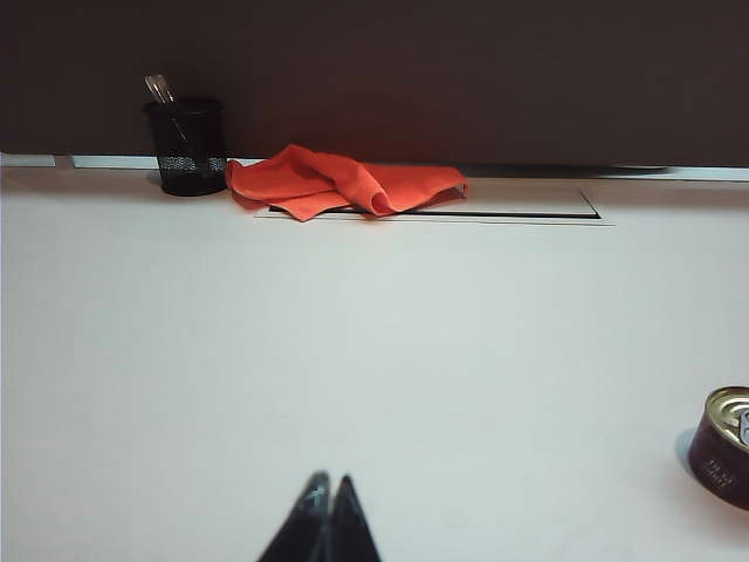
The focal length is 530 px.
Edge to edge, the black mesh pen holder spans 0.079 meters.
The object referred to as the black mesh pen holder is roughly 0.123 meters long.
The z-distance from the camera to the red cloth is 0.666 meters.
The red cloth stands 0.037 meters high.
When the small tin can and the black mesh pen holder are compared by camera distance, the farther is the black mesh pen holder.
